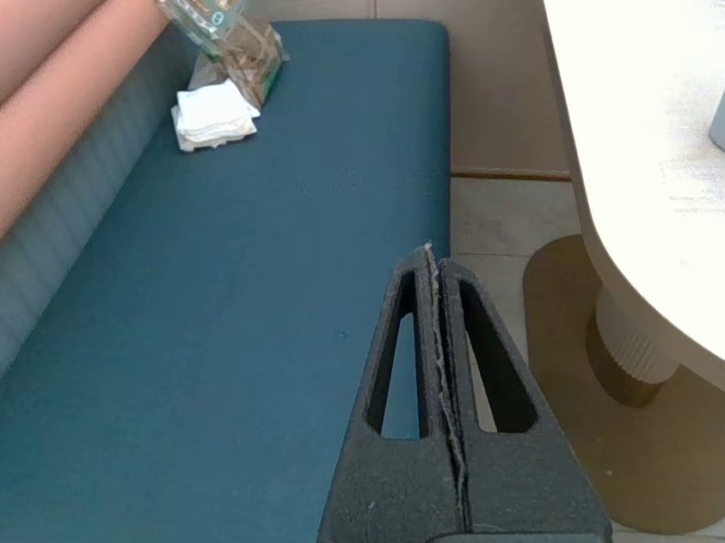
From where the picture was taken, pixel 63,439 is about 62.0 cm away.
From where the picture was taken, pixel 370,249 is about 79.7 cm away.
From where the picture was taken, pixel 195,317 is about 72.7 cm away.
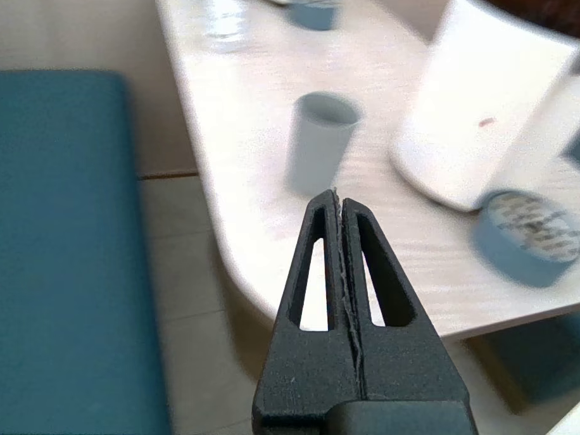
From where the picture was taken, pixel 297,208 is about 50.9 cm away.
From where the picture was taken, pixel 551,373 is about 91.9 cm away.
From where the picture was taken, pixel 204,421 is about 105.3 cm away.
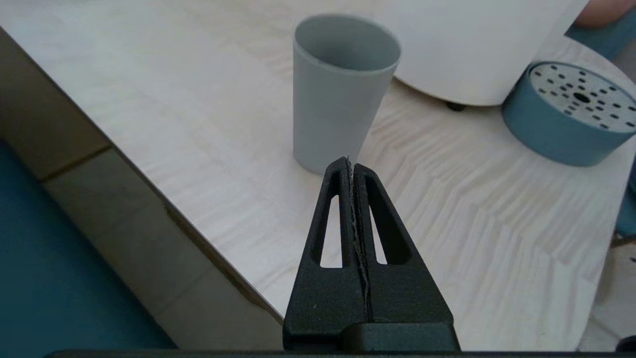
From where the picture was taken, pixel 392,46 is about 24.2 cm away.
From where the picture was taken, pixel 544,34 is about 30.6 cm away.
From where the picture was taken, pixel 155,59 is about 38.1 cm away.
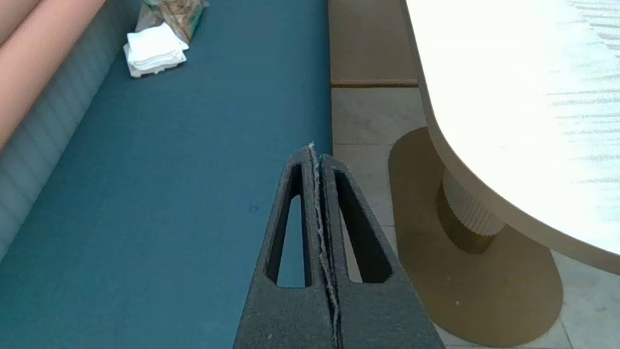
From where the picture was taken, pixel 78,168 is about 75.4 cm away.
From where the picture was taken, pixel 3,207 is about 64.3 cm away.
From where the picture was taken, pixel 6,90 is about 59.1 cm away.
